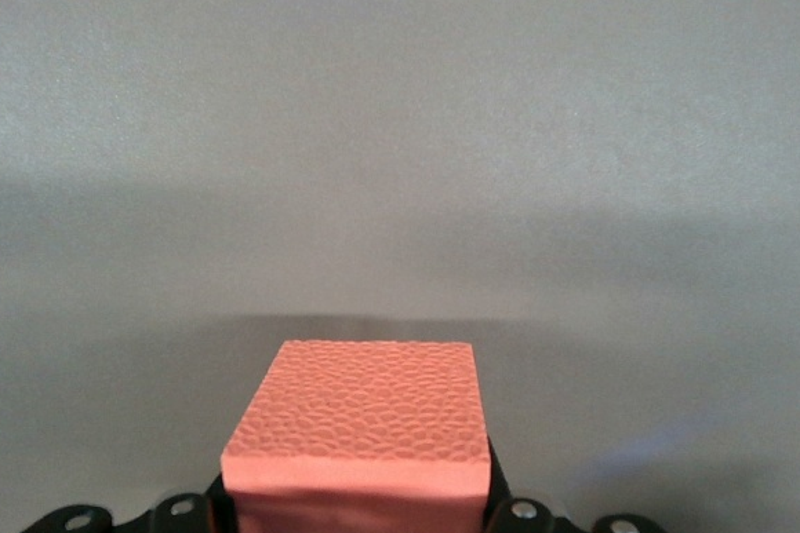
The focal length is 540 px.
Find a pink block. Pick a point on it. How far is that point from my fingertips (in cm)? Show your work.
Where the fingertips would meet: at (369, 474), depth ≈ 16.4 cm
Pink block: at (357, 459), depth ≈ 11.3 cm
Ahead = object depth - fingertip depth = 11.3 - 16.4 = -5.1 cm
Right of the fingertips ≈ 0.1 cm
Down from the fingertips ≈ -2.3 cm
Straight-line distance = √(ahead² + right² + down²) = √((-5.1)² + 0.1² + (-2.3)²) = 5.6 cm
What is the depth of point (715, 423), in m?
0.248
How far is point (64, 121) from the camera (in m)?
0.200
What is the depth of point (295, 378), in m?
0.148
